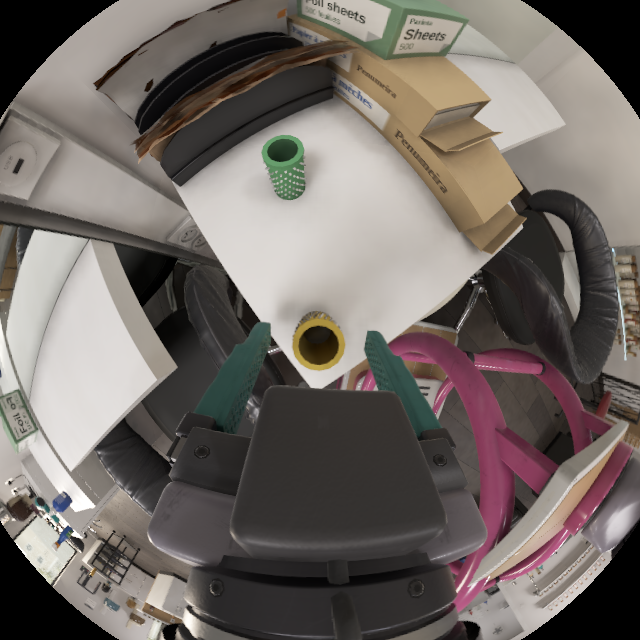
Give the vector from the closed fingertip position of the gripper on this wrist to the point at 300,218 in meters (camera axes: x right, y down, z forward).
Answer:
(-0.017, -0.104, 0.024)

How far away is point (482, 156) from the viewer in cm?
14.7

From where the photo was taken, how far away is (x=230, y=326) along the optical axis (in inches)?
13.98

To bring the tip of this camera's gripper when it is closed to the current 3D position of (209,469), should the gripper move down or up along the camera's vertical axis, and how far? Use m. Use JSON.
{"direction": "down", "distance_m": 0.025}

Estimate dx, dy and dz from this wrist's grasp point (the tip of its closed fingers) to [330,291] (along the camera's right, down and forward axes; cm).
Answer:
(1.0, -3.8, 3.3)

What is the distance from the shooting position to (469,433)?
1179mm

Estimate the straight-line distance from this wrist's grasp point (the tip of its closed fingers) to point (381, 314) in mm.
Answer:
71

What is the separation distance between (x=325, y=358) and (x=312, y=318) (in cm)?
2.9

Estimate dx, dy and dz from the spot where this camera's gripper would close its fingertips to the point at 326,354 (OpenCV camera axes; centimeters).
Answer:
(0.6, 1.3, -0.5)

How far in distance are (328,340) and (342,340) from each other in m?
0.054

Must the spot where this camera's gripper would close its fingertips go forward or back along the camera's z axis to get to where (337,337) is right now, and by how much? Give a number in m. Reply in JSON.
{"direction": "back", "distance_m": 0.024}

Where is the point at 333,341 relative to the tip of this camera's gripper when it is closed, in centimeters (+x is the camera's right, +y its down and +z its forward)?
(1.1, 0.4, 0.6)

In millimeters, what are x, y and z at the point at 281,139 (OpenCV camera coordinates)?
(-27, -129, 125)

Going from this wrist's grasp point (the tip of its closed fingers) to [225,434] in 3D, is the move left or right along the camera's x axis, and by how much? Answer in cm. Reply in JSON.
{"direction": "left", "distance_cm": 2.6}

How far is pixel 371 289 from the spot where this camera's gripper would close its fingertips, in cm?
7.1

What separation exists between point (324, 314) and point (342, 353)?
0.055 metres

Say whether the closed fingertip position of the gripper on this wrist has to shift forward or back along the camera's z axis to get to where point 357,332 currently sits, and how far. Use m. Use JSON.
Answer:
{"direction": "forward", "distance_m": 0.038}

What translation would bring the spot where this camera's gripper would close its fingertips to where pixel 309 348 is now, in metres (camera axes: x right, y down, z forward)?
(-0.007, 0.010, 0.013)

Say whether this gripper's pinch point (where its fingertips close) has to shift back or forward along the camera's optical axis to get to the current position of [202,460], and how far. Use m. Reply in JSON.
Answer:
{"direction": "back", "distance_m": 0.122}

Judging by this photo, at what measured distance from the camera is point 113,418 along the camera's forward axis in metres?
0.210
